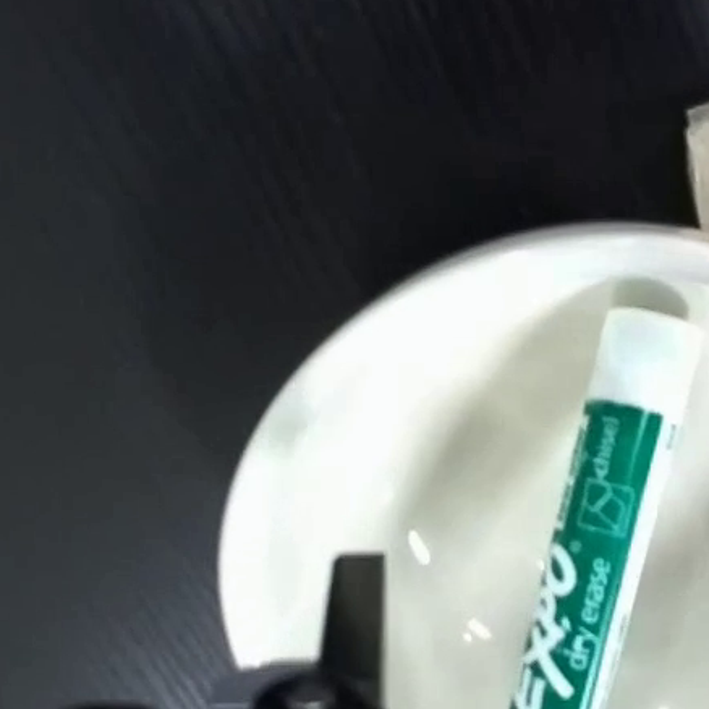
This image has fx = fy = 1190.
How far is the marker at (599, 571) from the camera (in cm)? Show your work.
Physical span ≈ 1.5 cm
Endpoints: (547, 558), (638, 581)
Span in pixels = sqrt((638 - 547)^2 + (581 - 558)^2) = 94 px
Depth = focal length * physical span / span in pixels = 1190 * 1.5 / 94 = 19.0 cm
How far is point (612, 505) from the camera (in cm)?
19.5
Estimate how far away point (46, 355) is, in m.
0.248
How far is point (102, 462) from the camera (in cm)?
25.9
